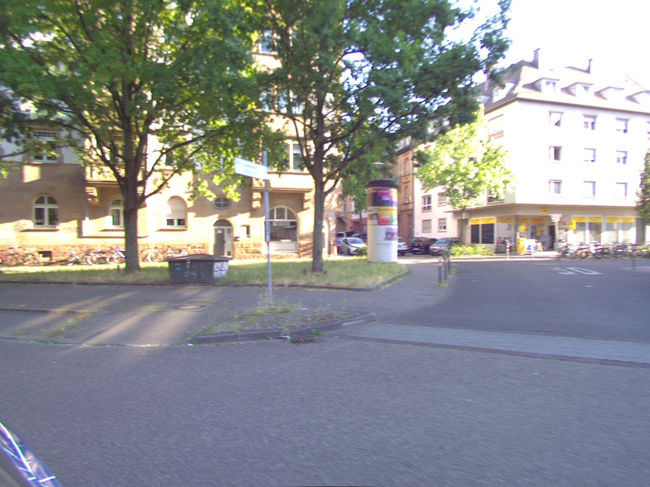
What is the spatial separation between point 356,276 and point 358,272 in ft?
2.78

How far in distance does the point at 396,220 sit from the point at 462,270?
388cm

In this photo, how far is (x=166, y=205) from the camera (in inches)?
1005

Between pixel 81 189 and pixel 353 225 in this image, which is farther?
pixel 353 225

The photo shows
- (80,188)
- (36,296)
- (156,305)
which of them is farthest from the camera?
(80,188)

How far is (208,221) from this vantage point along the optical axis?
26.0m

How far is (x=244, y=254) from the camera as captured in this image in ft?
87.1

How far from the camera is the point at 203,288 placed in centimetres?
1171

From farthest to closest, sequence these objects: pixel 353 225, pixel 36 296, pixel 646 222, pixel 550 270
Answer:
pixel 353 225 → pixel 646 222 → pixel 550 270 → pixel 36 296

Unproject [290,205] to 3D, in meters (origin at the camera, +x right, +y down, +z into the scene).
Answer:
(-2.32, -2.47, 27.37)

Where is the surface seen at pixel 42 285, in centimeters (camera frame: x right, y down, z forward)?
(-945, 138, 1387)

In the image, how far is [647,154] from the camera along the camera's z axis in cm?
2992

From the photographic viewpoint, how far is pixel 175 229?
83.9 ft

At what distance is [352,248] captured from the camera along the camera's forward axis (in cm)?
3320

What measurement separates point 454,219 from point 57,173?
33.4m

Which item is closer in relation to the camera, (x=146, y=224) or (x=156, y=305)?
(x=156, y=305)

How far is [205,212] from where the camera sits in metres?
26.0

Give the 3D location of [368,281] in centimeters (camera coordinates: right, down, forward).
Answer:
(121, 103, 1123)

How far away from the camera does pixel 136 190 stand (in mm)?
15136

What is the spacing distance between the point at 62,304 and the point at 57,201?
70.4ft

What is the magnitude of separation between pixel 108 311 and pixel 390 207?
1320 centimetres

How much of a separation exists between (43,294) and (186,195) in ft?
47.8

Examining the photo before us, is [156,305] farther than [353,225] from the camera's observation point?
No
